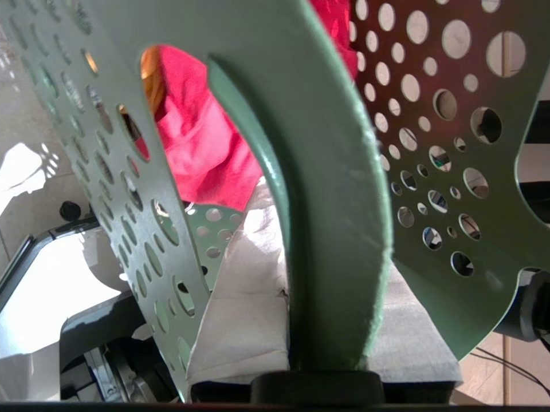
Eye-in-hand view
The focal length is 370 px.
depth at pixel (8, 172):
0.59 metres
depth of pixel (78, 194):
0.65 metres
3D distance between pixel (14, 130) and pixel (78, 194):
0.14 metres
distance between pixel (36, 119) and pixel (47, 139):
0.04 metres
